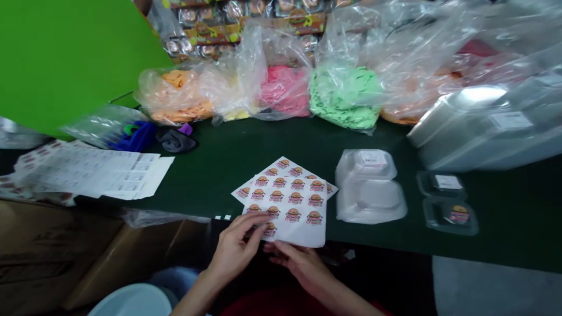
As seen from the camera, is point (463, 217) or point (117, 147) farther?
point (117, 147)

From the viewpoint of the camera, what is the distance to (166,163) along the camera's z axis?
1.676 ft

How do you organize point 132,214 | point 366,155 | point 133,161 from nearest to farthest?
1. point 366,155
2. point 133,161
3. point 132,214

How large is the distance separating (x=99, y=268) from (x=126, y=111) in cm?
71.0

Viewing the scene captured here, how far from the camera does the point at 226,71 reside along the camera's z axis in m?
0.663

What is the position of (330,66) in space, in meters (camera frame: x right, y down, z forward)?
(0.130, -0.319, 0.455)

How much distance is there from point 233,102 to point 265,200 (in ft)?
1.367

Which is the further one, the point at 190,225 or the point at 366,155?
the point at 190,225

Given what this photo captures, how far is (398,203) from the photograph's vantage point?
255 millimetres

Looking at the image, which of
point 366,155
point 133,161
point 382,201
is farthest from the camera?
point 133,161

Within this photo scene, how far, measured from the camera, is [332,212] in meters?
0.369

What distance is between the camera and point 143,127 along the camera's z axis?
550 mm

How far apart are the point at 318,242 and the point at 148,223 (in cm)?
63.5

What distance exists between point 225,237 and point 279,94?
1.670 feet

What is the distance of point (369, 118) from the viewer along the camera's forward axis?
496 mm

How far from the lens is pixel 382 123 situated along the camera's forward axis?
1.841 ft

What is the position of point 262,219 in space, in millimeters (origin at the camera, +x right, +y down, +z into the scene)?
(-37, 164, 323)

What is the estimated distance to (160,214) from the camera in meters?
0.623

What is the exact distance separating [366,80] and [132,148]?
772 mm

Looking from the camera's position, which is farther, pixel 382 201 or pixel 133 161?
pixel 133 161

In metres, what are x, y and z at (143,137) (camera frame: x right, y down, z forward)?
(-0.462, -0.089, 0.546)

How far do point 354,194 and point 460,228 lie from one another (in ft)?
0.839

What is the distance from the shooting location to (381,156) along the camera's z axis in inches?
12.14
